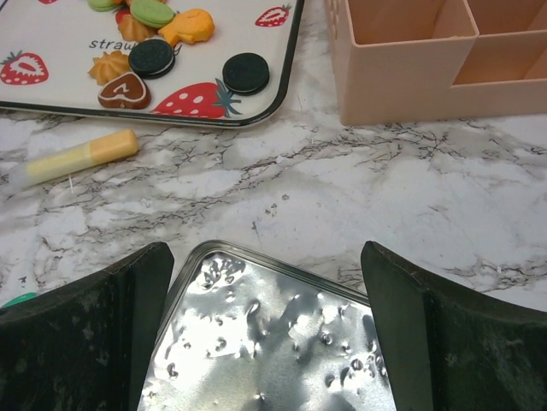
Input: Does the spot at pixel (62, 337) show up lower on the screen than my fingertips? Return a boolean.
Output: True.
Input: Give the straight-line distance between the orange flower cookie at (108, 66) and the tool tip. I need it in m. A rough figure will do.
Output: About 0.30 m.
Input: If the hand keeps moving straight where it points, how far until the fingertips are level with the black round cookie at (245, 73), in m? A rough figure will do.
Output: 0.22 m along the approach axis.
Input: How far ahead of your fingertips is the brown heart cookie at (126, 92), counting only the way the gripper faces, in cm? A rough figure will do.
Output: Around 21 cm to go.
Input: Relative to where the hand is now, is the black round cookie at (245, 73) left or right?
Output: Should be left.
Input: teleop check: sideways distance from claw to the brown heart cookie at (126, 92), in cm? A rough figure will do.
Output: Roughly 14 cm left for the brown heart cookie at (126, 92).
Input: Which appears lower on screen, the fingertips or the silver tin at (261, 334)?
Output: The silver tin at (261, 334) is lower in the picture.
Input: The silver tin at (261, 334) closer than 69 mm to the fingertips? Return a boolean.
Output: false
